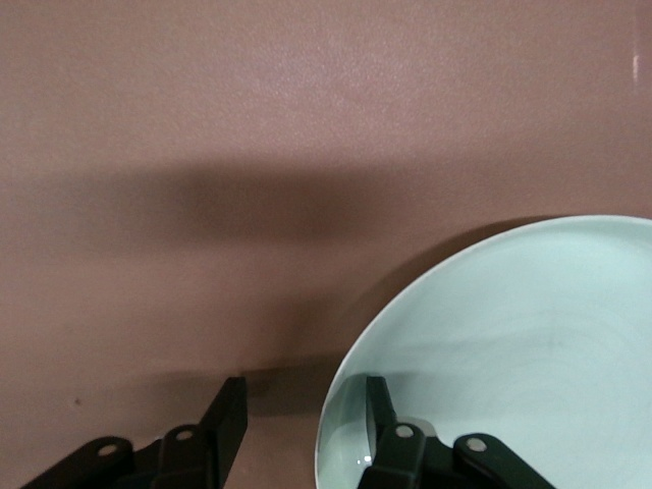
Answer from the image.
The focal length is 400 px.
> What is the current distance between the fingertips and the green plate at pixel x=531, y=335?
93 mm in a straight line.
